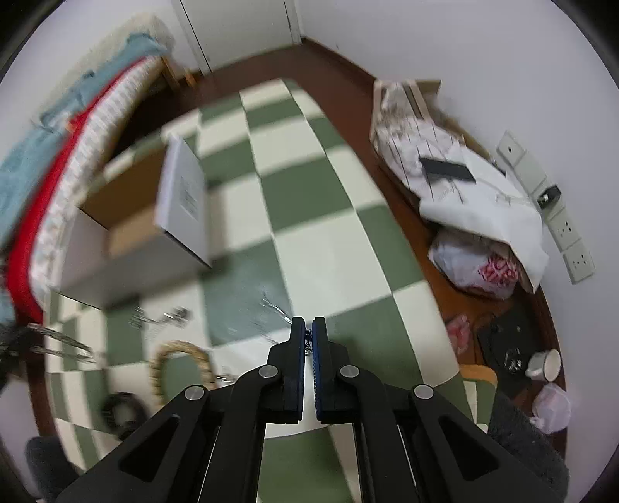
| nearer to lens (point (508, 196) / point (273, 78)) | Point (508, 196). |
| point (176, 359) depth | 171 mm. |
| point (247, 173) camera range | 236 mm. |
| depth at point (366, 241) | 189 mm. |
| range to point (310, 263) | 188 mm. |
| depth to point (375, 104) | 541 mm. |
